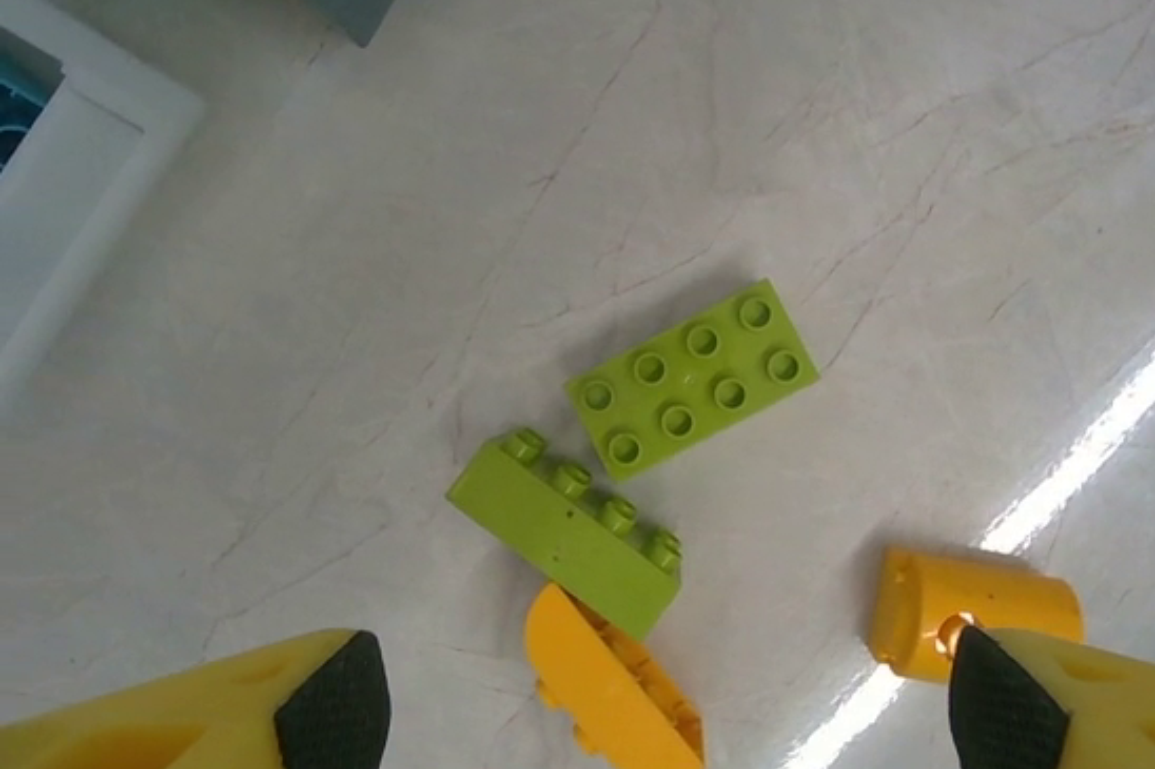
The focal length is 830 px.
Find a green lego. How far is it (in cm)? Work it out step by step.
Position in the image: (713, 369)
Endpoints: (590, 435), (794, 328)
Size in the image = √((794 − 590)² + (435 − 328)²) = 230 px
Real size ≈ 6.2 cm
Depth = focal length × real size / size in the image = 830 × 6.2 / 230 = 22.4 cm
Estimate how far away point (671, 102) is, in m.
0.244
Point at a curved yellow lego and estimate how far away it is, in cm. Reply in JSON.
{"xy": [635, 717], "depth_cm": 21.3}
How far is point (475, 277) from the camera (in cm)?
24.5
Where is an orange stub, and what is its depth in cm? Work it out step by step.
Position in the image: (934, 595)
Endpoints: (875, 609), (1082, 638)
Size in the image = √((1082 − 875)² + (638 − 609)²) = 209 px
Real size ≈ 5.3 cm
Depth = focal length × real size / size in the image = 830 × 5.3 / 209 = 21.0 cm
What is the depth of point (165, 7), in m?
0.246
